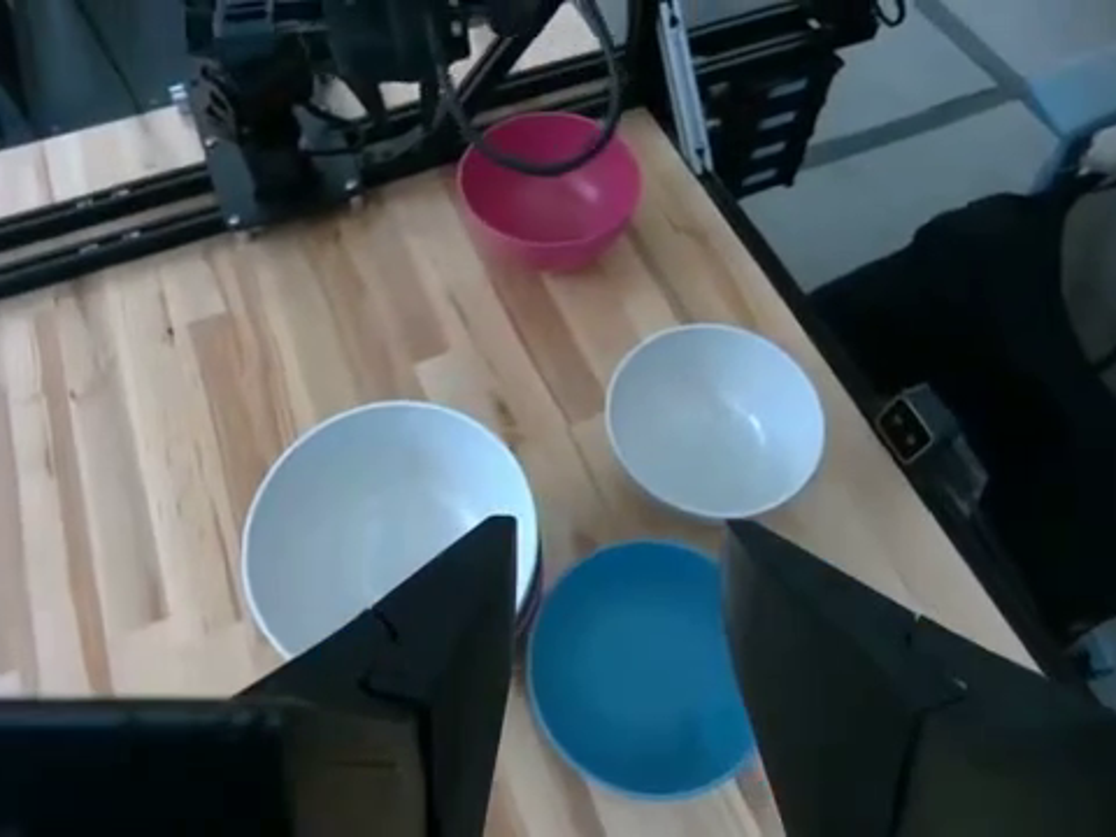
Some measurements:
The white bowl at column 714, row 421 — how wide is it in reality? 15.1 centimetres
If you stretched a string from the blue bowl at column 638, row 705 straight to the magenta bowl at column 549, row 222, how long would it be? 42.3 centimetres
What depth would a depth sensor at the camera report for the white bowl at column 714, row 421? 58.4 centimetres
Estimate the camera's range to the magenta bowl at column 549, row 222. 68.9 centimetres
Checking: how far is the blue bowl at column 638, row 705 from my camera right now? 49.0 centimetres
